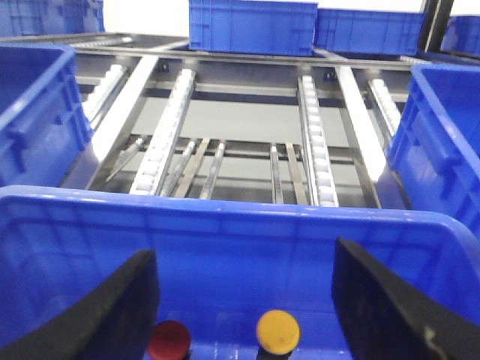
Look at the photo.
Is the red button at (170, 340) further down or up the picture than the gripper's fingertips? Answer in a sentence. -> In the picture, the red button at (170, 340) appears further down.
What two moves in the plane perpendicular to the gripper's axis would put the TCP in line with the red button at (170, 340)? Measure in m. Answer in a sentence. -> The in-plane displacement from the gripper axis to the red button at (170, 340) amounts to 0.063 metres to the left and 0.183 metres down.
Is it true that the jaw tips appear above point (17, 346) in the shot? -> Yes.
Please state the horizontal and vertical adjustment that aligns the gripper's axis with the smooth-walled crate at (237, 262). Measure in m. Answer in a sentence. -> Aligning the claw with the smooth-walled crate at (237, 262) in gripper coordinates takes 0.005 metres to the left and 0.145 metres down.
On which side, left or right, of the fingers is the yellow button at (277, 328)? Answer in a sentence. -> In the photo, the yellow button at (277, 328) is found to the right of the gripper.
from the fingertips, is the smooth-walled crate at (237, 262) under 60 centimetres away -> Yes.
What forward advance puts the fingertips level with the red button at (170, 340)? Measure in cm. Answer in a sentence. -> The along-axis distance from the fingertips to the red button at (170, 340) works out to 15.6 centimetres.
